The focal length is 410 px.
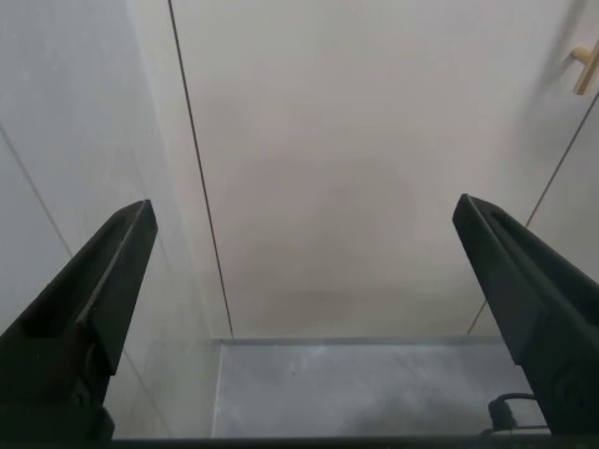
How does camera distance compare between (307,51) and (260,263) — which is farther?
(260,263)

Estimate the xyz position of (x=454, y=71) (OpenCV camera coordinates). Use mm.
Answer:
(137, -135, 367)

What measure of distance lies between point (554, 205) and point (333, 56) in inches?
13.28

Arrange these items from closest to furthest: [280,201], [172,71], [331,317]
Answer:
[172,71], [280,201], [331,317]

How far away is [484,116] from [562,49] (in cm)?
7.8

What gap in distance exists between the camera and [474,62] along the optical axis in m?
0.36

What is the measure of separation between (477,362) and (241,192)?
24.06 inches

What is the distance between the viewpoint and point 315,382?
74.9 cm

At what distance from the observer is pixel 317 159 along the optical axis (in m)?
0.42

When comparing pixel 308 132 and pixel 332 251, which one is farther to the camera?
pixel 332 251

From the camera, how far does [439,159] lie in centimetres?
43.7

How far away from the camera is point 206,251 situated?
0.52 m

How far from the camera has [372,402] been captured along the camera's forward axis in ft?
2.39

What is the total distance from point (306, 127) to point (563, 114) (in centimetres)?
25.1

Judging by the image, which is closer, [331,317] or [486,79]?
[486,79]

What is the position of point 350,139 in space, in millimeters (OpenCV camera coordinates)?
(50, -85, 410)

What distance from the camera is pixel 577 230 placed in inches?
21.27

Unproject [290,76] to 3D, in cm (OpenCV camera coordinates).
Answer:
(-0.9, -12.9, 35.7)

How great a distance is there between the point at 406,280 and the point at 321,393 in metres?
0.29

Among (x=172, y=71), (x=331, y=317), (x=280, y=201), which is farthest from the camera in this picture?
(x=331, y=317)

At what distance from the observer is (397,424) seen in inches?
27.64

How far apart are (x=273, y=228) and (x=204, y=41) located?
231mm

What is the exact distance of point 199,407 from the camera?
578mm
